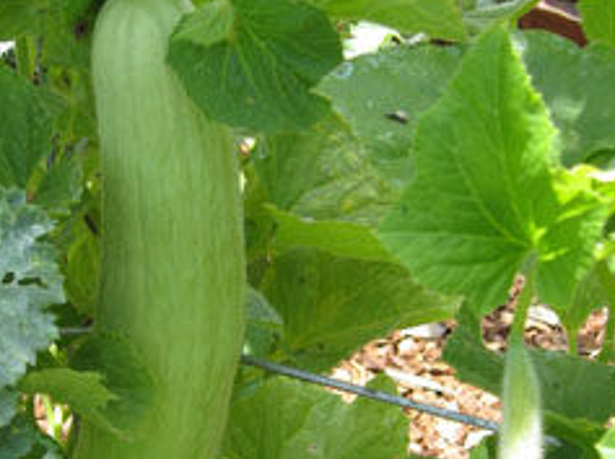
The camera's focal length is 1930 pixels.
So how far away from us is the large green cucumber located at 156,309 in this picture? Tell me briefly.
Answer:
Looks like 111.0 cm.
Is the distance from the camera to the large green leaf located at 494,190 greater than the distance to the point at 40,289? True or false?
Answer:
False
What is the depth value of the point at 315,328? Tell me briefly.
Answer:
Estimated at 138.2 cm.
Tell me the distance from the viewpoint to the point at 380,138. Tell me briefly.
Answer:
Depth: 100.0 cm.
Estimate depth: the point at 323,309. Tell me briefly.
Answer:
I'd estimate 137.2 cm.
